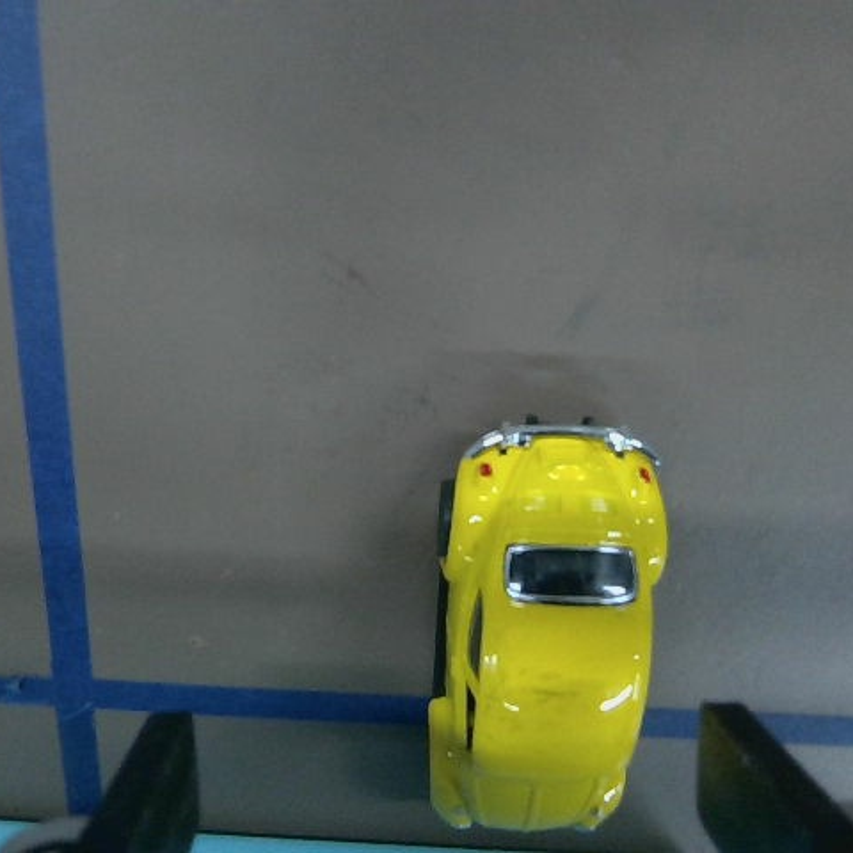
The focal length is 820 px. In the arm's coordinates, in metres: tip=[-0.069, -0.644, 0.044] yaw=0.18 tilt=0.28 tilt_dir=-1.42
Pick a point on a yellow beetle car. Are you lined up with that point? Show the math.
Yellow beetle car: at (551, 510)
Spot straight below the gripper: (438, 682)
Offset right in the picture ≈ 0.022 m
Offset up in the picture ≈ 0.041 m
Picture right, in the arm's axes = (cos(yaw), sin(yaw)) = (cos(0.18), sin(0.18)) = (0.984, 0.179)
Picture up, in the arm's axes = (-sin(yaw), cos(yaw)) = (-0.179, 0.984)
Move = offset right × picture right + offset up × picture up = 0.022 × (0.984, 0.179) + 0.041 × (-0.179, 0.984) = (0.014, 0.044) m
Target = tip + move = (-0.069, -0.644) + (0.014, 0.044) = (-0.055, -0.600) m
Distance to move = √(0.014² + 0.044²) = 0.046 m
Lined up (within 0.02 m)? 0.046 ≥ 0.02, so no
